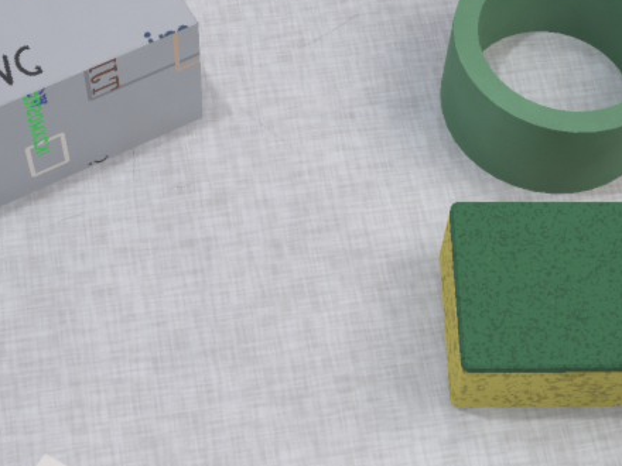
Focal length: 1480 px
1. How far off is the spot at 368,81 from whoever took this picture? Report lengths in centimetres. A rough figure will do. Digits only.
66
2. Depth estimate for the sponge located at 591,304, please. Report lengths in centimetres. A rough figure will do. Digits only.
56
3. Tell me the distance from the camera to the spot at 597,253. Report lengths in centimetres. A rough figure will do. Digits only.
57
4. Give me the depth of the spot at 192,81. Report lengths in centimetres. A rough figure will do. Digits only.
62
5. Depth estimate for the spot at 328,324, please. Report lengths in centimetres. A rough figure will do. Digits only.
60
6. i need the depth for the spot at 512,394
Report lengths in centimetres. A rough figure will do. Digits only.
57
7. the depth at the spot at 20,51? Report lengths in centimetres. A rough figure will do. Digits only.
58
